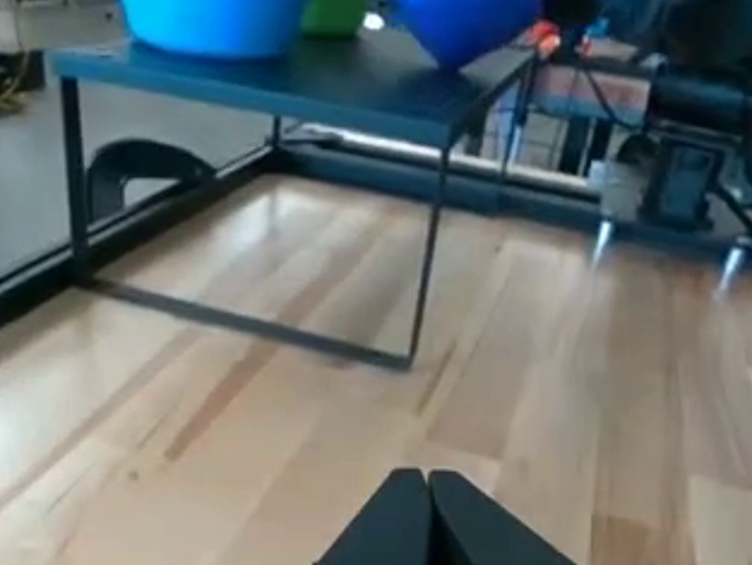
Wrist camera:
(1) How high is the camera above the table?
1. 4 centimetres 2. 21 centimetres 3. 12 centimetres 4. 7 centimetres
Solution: 2
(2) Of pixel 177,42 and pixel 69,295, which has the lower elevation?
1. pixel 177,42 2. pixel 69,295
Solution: 2
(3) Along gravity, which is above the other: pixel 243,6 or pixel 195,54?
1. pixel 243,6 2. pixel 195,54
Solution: 1
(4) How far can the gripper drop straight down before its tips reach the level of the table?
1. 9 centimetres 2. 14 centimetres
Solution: 2
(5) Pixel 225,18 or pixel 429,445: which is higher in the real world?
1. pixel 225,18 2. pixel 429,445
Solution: 1
